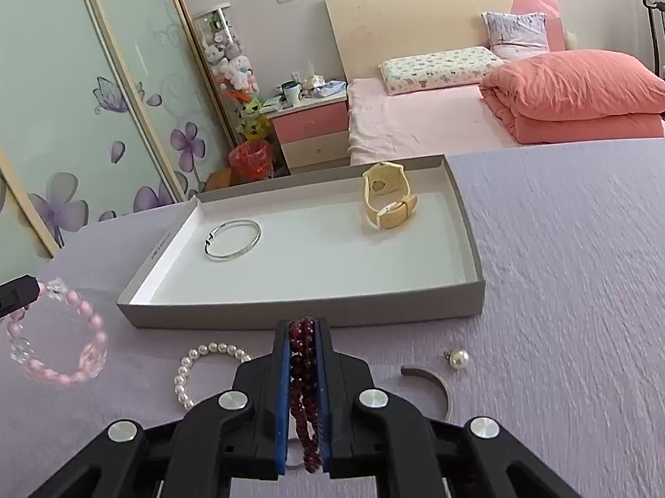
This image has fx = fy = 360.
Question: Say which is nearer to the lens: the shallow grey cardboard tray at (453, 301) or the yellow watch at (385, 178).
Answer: That would be the shallow grey cardboard tray.

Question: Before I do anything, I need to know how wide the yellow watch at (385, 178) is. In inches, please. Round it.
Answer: Looks like 2 inches.

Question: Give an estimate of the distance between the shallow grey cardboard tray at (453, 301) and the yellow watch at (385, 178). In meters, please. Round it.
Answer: Around 0.19 meters.

